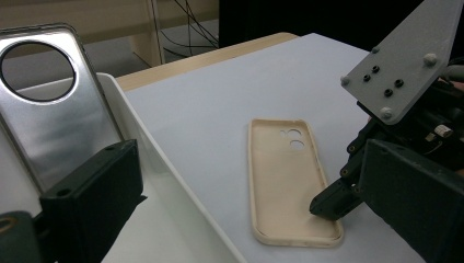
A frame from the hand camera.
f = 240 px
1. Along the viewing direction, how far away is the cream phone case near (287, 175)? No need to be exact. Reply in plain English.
Close to 10 inches.
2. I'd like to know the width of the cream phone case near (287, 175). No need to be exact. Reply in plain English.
Maybe 3 inches.
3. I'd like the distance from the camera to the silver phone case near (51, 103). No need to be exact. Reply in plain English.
8 inches, roughly.
